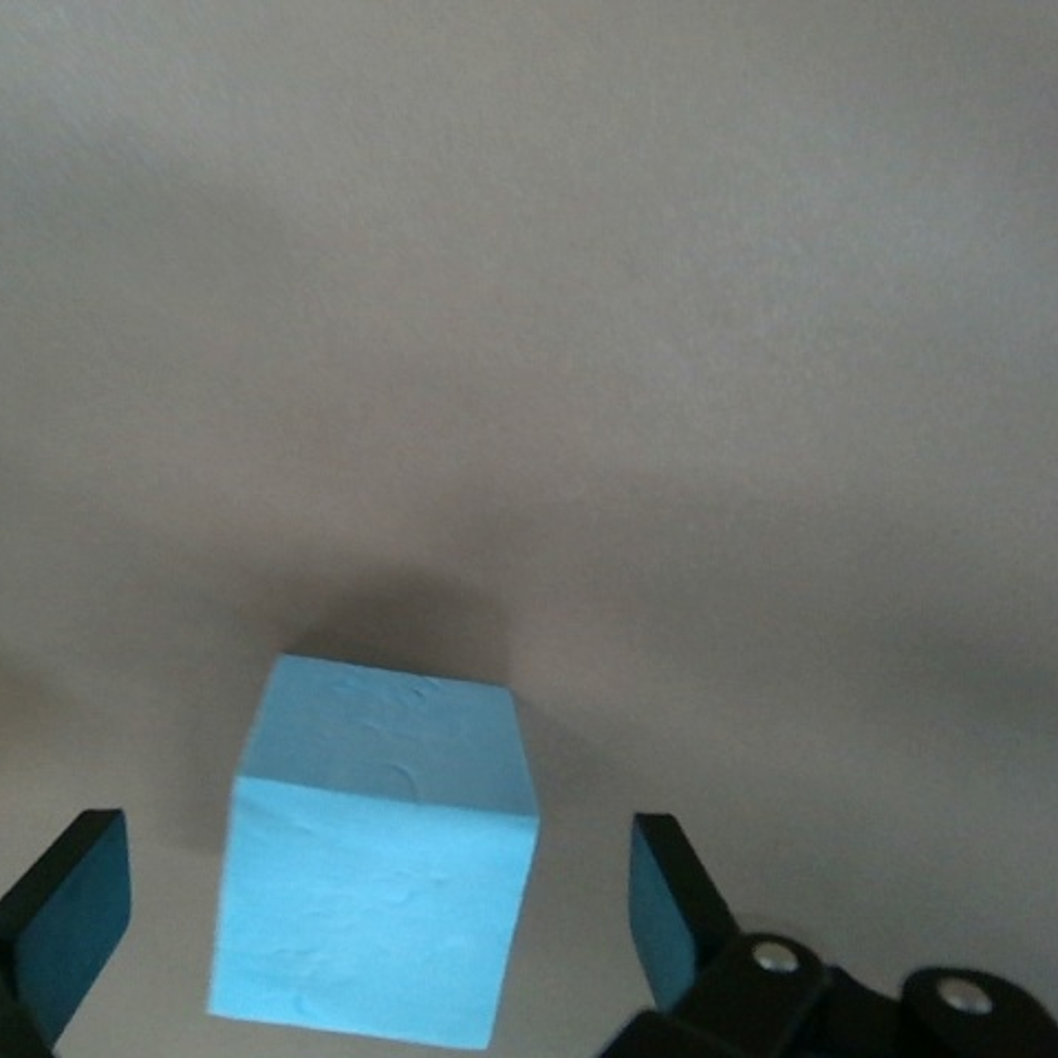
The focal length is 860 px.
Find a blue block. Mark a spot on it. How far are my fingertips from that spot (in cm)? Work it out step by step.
Where the fingertips would meet: pixel (378, 861), depth ~ 16.4 cm
Blue block: pixel (384, 814), depth ~ 16.6 cm
Ahead = object depth - fingertip depth = 16.6 - 16.4 = 0.2 cm
Right of the fingertips ~ 0.1 cm
Down from the fingertips ~ -0.9 cm
Total distance = sqrt(ahead**2 + right**2 + down**2) = sqrt(0.2**2 + 0.1**2 + (-0.9)**2) = 0.9 cm
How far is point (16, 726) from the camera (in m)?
0.23
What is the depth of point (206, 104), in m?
0.18
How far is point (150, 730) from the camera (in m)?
0.23
